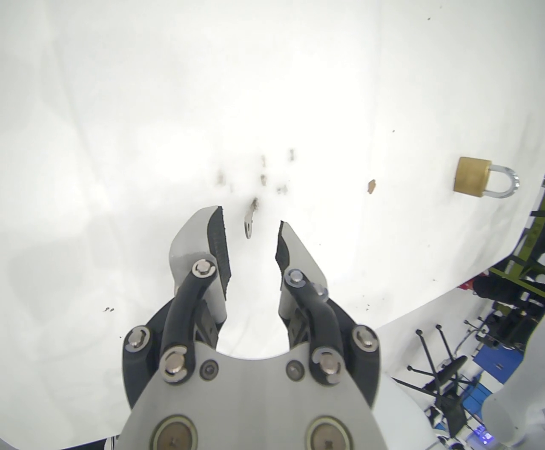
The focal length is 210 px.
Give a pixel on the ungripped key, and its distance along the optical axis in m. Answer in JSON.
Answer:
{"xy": [250, 214], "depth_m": 0.158}

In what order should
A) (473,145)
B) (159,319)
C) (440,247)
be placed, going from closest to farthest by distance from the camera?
(159,319)
(473,145)
(440,247)

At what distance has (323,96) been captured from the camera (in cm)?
14.5

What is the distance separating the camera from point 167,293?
0.156 meters

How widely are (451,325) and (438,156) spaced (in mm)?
3350

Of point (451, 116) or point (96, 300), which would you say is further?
point (451, 116)

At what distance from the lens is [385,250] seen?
247mm

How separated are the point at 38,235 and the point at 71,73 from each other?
0.298ft

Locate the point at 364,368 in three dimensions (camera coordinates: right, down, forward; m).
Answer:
(0.034, 0.045, 0.062)

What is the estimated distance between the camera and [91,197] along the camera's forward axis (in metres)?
0.115

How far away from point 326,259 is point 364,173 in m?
0.091

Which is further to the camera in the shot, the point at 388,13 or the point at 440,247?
the point at 440,247

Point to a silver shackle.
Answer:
(505, 183)

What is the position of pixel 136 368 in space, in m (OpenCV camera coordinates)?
(-0.038, 0.045, 0.062)

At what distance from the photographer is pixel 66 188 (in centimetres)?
10.8

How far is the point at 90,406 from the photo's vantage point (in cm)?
16.9

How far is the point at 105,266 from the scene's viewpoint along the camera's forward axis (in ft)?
0.432

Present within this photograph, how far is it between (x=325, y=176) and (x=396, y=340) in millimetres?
2390

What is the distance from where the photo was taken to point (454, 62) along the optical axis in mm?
179
